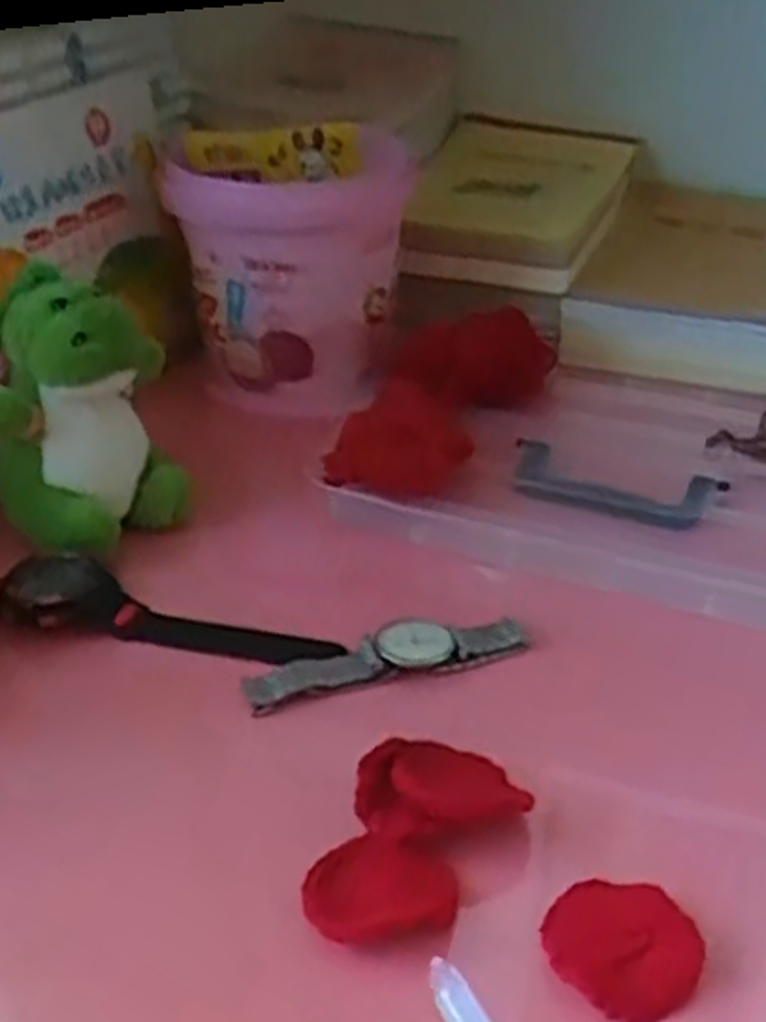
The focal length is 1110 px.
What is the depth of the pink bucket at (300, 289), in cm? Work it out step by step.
Edge pixels: (286, 130), (286, 416)
Physical size ~ 16.7 cm
Apparent size = 416 - 130 = 286 px
Distance = focal length * physical size / apparent size = 1110 * 16.7 / 286 = 64.8 cm
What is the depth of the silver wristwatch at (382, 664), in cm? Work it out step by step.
Edge pixels: (241, 688), (521, 625)
Physical size ~ 11.8 cm
Apparent size = sqrt((521 - 241)**2 + (688 - 625)**2) = 287 px
Distance = focal length * physical size / apparent size = 1110 * 11.8 / 287 = 45.6 cm
